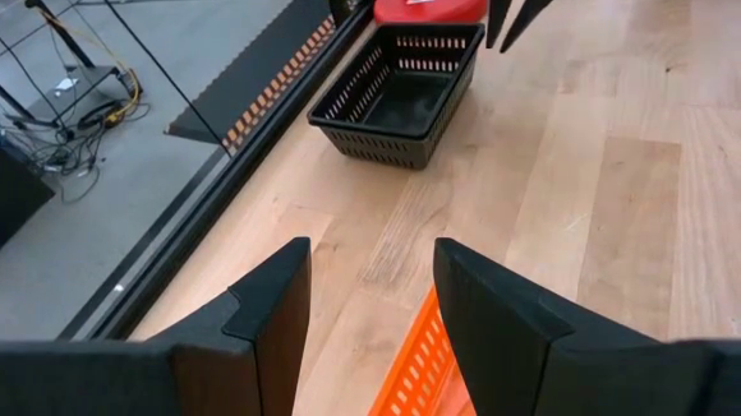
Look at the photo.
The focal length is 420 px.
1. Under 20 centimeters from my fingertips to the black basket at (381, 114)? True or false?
False.
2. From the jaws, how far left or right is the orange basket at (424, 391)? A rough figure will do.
Right 4 centimeters.
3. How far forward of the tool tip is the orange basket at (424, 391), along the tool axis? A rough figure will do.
9 centimeters.
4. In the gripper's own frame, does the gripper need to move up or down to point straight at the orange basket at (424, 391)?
Down.
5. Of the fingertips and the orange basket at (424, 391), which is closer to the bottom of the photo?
The orange basket at (424, 391).
